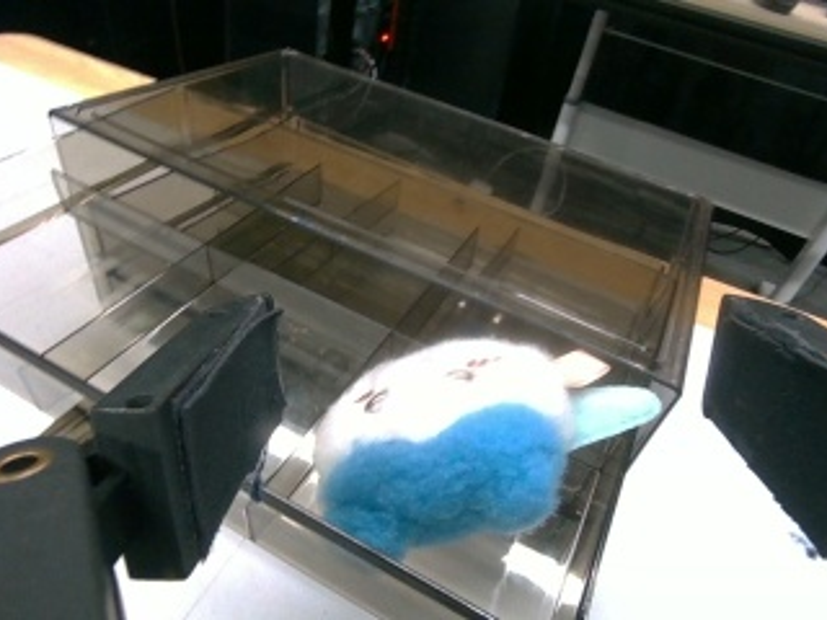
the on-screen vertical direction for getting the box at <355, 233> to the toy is down
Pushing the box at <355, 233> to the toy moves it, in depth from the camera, closer
